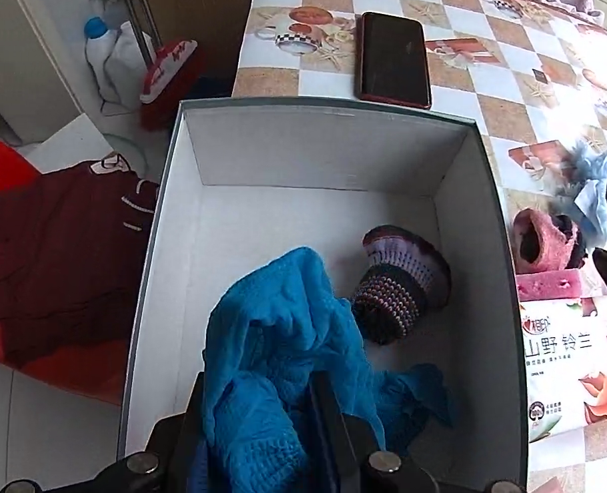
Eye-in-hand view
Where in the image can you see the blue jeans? Not in the image.
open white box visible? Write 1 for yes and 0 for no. 1
